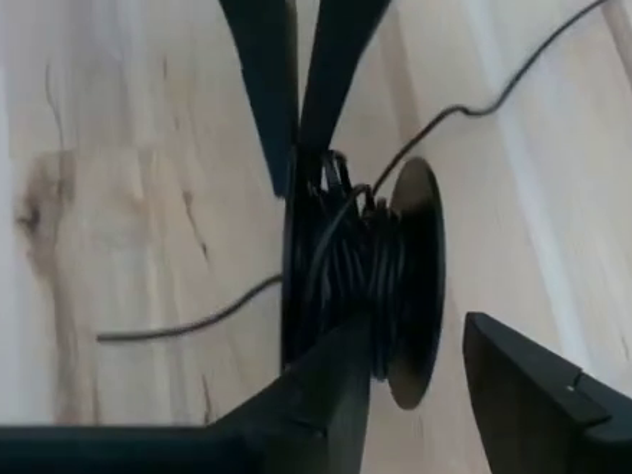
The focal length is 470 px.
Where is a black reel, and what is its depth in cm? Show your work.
Position in the image: (363, 244)
Edges: (284, 276), (444, 283)
Apparent size = √((444 - 284)² + (283 - 276)²) = 160 px
Real size ≈ 3.7 cm
Depth = focal length × real size / apparent size = 470 × 3.7 / 160 = 10.9 cm
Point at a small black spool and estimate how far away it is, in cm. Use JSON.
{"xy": [403, 359], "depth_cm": 11.1}
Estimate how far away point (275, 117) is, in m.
0.118
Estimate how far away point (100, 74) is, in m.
0.159
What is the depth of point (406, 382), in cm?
11.1
